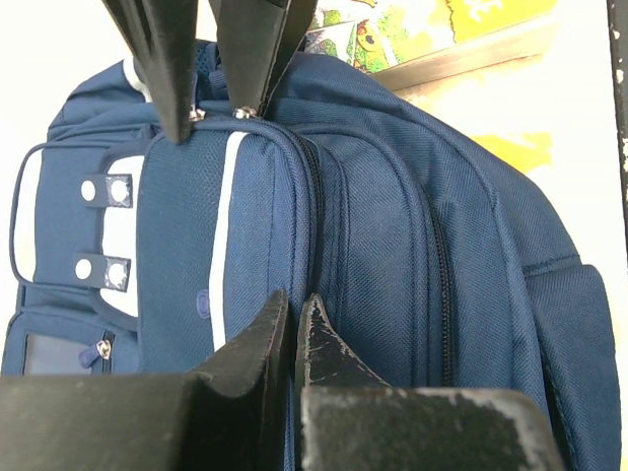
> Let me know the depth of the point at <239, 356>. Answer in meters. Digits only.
0.085
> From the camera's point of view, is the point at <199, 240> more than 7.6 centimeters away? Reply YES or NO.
YES
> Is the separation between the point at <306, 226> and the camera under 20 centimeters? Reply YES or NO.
YES
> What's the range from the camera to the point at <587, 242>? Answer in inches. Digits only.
8.5
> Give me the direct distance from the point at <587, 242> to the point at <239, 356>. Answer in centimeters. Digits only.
21.5
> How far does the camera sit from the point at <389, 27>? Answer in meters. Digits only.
0.250
